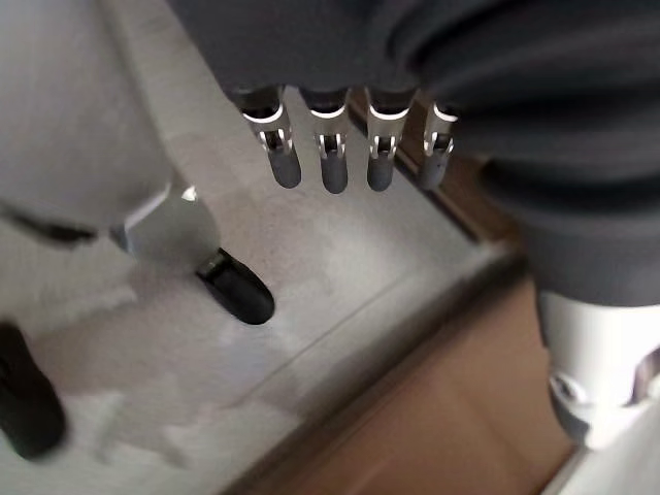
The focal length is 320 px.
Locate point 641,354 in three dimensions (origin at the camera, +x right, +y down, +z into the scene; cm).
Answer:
(12.0, 3.5, 12.7)

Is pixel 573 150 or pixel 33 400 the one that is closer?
pixel 573 150

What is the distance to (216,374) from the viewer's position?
1.775 ft

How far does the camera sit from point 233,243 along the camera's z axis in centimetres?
60.9

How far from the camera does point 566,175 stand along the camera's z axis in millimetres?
90

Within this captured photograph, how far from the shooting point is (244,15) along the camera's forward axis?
0.069 m

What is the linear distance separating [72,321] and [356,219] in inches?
20.64

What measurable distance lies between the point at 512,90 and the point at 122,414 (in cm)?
62.9

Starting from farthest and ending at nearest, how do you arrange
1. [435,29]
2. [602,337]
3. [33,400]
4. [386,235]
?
[386,235], [33,400], [602,337], [435,29]

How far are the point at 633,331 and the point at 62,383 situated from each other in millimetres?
672

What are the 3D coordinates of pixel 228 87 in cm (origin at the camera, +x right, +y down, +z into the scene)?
(-3.0, -5.0, 9.0)

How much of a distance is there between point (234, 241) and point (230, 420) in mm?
309

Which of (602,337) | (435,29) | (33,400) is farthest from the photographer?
(33,400)

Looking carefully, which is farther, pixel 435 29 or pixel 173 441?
pixel 173 441

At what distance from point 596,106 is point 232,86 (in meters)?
0.088

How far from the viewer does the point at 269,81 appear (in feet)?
0.279

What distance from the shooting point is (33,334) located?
507 mm

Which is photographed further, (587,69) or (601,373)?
(601,373)

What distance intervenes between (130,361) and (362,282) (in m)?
0.417

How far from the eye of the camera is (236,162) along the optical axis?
659mm

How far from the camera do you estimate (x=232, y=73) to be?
0.085 metres

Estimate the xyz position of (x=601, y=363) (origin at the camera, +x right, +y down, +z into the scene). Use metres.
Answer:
(0.110, 0.041, 0.135)

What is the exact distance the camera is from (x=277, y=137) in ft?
0.520
